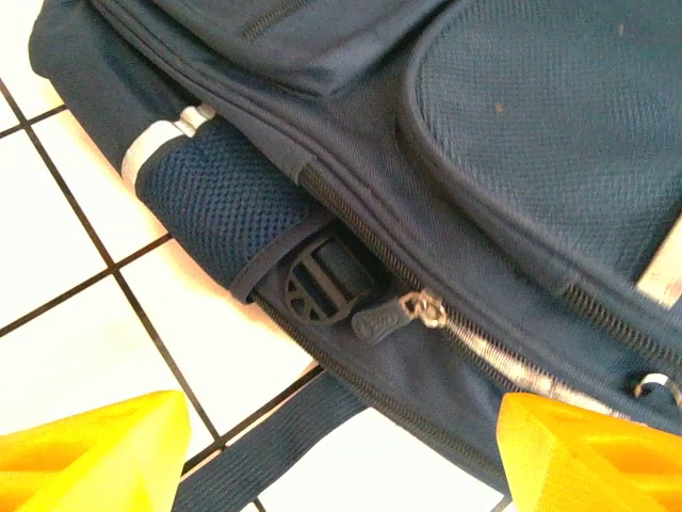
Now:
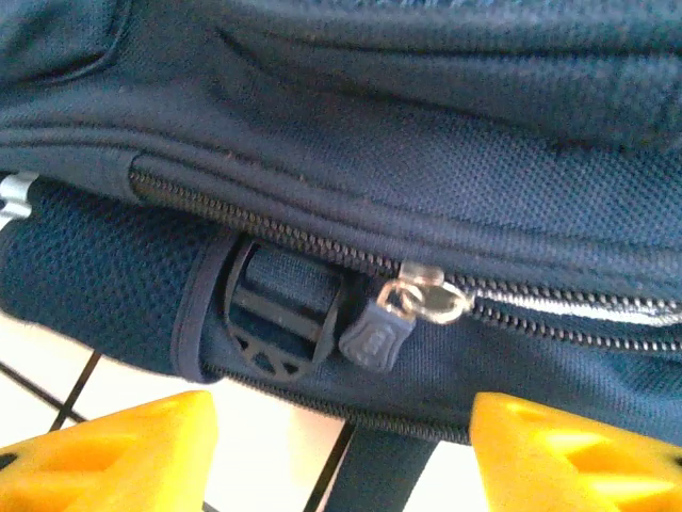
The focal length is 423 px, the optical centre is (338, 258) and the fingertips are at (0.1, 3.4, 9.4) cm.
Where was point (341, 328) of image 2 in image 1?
[358, 308]
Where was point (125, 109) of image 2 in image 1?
[320, 130]
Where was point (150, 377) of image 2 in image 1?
[201, 278]
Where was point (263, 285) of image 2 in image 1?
[324, 262]
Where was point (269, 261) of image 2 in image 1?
[338, 250]
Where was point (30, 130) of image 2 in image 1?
[255, 106]
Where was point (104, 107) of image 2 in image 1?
[308, 121]
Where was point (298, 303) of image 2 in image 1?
[340, 282]
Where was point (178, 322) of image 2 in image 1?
[258, 255]
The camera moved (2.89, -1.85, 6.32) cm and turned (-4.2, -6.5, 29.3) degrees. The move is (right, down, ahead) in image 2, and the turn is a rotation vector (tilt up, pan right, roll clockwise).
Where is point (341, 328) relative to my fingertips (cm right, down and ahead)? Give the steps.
Match in image 1: (358, 308)
Lens distortion: small
Corrected for the turn = (358, 308) rotated by (4.2, 6.5, -29.3) degrees = (419, 250)
Parallax in x = 419 - 341 = 78 px
Pixels from centre = 419 - 338 = 81 px
Depth = (focal length * move right - pixels from centre * move ahead) / parallax = (423 * 2.89 - 81 * 6.32) / 78 = (1222.47 - 511.92) / 78 = 710.55 / 78 = 9.1 cm
Right of the camera = (x - centre x) * depth / focal length = (341 - 338) * 9.1 / 423 = 0.1 cm
Down from the camera = (y - centre y) * depth / focal length = (328 - 258) * 9.1 / 423 = 1.5 cm
From the fingertips = (right, down, depth) - fingertips = (0.1, 1.5, 9.1) - (0.1, 3.4, 9.4) = (0.0, -1.9, -0.3) cm
Is that point where the fingertips would close? no
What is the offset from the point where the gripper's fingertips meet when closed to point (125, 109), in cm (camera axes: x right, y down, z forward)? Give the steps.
Match in image 1: (320, 130)
Lens distortion: small
Corrected for the turn = (320, 130) rotated by (4.2, 6.5, -29.3) degrees = (297, 111)
Parallax in x = 297 - 125 = 172 px
Pixels from centre = 297 - 338 = -41 px
Depth = (focal length * move right - pixels from centre * move ahead) / parallax = (423 * 2.89 - (-41) * 6.32) / 172 = (1222.47 - (-259.12)) / 172 = 1481.59 / 172 = 8.6 cm
Right of the camera = (x - centre x) * depth / focal length = (125 - 338) * 8.6 / 423 = -4.3 cm
Down from the camera = (y - centre y) * depth / focal length = (109 - 258) * 8.6 / 423 = -3.0 cm
From the fingertips = (right, down, depth) - fingertips = (-4.3, -3.0, 8.6) - (0.1, 3.4, 9.4) = (-4.4, -6.4, -0.8) cm
Is that point where the fingertips would close? no
